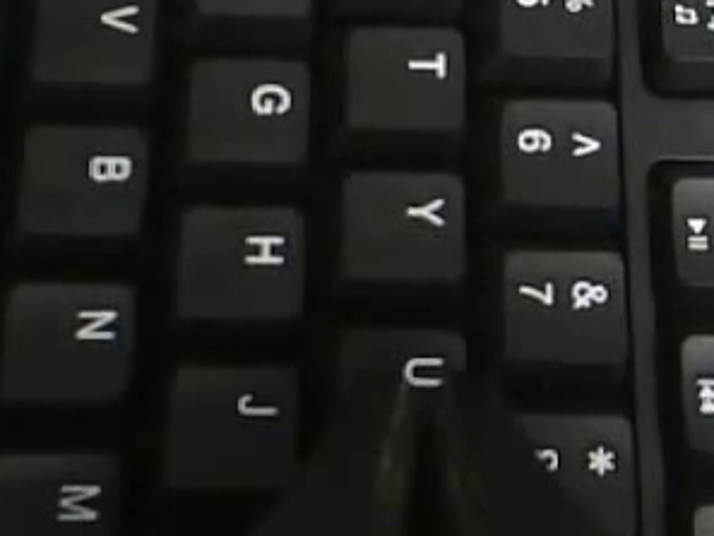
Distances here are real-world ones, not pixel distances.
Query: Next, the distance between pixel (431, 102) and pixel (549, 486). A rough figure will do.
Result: 6 centimeters
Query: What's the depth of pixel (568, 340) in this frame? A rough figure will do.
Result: 14 centimeters
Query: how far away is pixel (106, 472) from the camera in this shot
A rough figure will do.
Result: 13 centimeters
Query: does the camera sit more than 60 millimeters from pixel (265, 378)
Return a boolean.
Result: True
